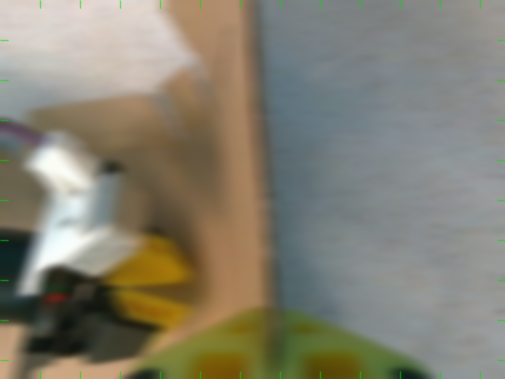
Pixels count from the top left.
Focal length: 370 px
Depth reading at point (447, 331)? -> about 26.6 cm
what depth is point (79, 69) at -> about 36.3 cm
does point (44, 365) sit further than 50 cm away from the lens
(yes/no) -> no
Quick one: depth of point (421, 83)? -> about 31.4 cm
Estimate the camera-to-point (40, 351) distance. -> about 20.4 cm
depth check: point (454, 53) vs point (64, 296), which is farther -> point (454, 53)
